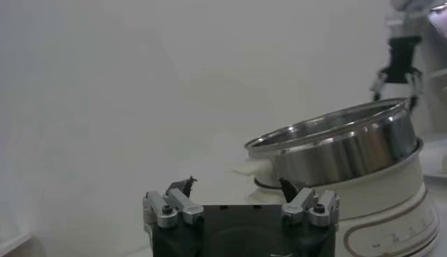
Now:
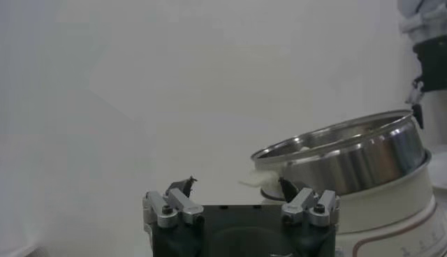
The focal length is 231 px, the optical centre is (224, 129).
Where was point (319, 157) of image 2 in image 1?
[312, 145]
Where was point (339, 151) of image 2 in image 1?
[332, 139]
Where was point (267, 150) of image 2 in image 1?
[261, 139]
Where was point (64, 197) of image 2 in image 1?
[57, 187]
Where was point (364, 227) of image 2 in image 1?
[356, 214]
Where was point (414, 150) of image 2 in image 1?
[407, 138]
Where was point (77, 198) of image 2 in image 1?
[70, 188]
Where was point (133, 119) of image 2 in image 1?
[125, 107]
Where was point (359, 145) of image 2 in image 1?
[352, 133]
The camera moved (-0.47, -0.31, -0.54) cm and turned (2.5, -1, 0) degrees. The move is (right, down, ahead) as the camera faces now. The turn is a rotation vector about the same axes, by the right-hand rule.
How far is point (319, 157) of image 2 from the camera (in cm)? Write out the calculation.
Match in image 1: (312, 145)
Lens distortion: small
Corrected for the turn = (312, 145) rotated by (-2.5, 1, 0) degrees = (317, 155)
Shift in x = 317 - 319 = -2 px, too small to triangulate
Depth ~ 31.6 cm
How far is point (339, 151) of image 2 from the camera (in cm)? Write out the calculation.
Match in image 1: (332, 139)
Lens distortion: small
Corrected for the turn = (332, 139) rotated by (-2.5, 1, 0) degrees = (337, 149)
Shift in x = 337 - 339 = -2 px, too small to triangulate
Depth ~ 30.7 cm
